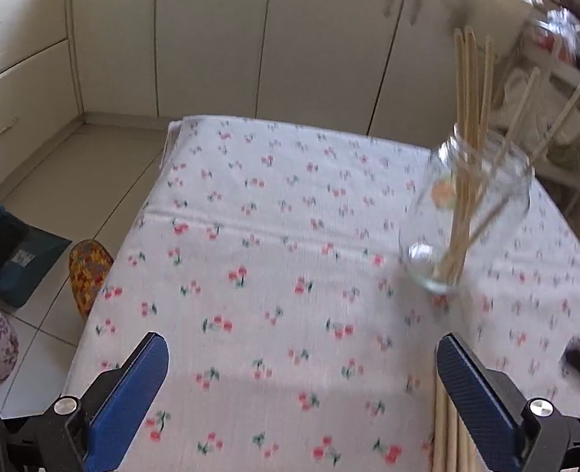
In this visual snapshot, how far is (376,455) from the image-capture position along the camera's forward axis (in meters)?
0.157

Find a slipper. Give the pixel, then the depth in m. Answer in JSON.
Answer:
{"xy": [88, 274], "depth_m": 0.536}

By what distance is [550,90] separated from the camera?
606 mm

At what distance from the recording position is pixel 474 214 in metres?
0.196

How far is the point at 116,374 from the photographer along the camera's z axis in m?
0.081

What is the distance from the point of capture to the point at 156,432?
150 millimetres

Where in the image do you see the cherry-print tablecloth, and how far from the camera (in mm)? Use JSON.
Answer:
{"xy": [282, 302], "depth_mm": 228}

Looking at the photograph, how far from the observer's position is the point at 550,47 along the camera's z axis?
0.528 metres

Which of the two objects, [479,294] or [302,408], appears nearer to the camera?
[302,408]

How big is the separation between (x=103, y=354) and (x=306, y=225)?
0.622 ft

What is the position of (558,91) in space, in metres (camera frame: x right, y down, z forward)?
(0.691, -0.381, 0.600)

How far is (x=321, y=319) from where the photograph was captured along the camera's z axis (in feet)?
0.730

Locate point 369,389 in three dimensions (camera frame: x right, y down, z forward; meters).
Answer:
(0.049, 0.095, 0.189)

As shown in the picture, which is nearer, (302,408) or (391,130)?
(302,408)

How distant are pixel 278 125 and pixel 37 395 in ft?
2.254

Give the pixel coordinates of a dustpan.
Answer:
[10, 258]

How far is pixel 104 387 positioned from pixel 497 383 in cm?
11.0

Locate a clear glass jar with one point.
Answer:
[469, 215]

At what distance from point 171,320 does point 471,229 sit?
208mm

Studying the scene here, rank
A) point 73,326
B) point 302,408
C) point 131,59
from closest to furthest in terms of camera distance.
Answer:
point 302,408 → point 73,326 → point 131,59

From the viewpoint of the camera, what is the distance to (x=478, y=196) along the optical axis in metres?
0.189
